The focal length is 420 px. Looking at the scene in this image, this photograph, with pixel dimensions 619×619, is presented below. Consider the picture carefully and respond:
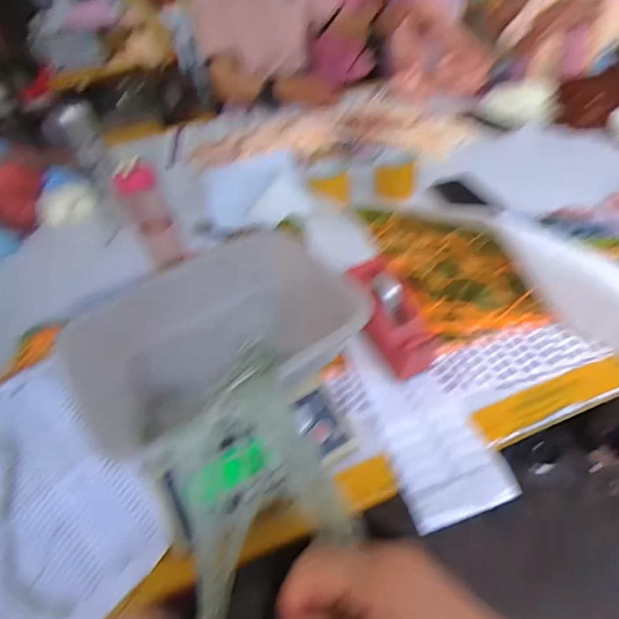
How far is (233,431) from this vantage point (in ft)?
1.119

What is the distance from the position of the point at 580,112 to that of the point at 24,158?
1.296 meters

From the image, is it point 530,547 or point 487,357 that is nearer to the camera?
point 487,357

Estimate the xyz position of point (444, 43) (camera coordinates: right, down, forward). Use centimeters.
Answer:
(38.3, -75.4, 118.1)

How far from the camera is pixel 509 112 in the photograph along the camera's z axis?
1073 millimetres

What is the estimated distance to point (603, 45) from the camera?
966mm

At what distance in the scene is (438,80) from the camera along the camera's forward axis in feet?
4.080

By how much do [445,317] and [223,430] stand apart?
1.136ft

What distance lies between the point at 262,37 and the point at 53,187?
30.06 inches

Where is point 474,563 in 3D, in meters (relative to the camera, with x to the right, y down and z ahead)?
(0.362, 0.558, 0.913)

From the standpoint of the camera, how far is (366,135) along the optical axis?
1.039m

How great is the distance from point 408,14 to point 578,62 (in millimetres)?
439

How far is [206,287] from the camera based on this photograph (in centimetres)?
47.4

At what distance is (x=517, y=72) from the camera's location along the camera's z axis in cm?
109.0

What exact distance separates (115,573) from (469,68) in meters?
1.424

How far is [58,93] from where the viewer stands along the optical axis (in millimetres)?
1772

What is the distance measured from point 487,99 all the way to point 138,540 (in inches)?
48.82

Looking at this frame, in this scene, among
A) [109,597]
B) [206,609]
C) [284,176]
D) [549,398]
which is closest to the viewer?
[206,609]

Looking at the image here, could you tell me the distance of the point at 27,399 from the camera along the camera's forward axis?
19.13 inches

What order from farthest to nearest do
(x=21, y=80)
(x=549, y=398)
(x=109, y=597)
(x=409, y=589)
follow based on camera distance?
1. (x=21, y=80)
2. (x=549, y=398)
3. (x=109, y=597)
4. (x=409, y=589)

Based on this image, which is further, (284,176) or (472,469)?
(284,176)

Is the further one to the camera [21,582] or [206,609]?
[21,582]

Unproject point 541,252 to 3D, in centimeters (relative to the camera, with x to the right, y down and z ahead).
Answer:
(29.5, -7.2, 52.6)
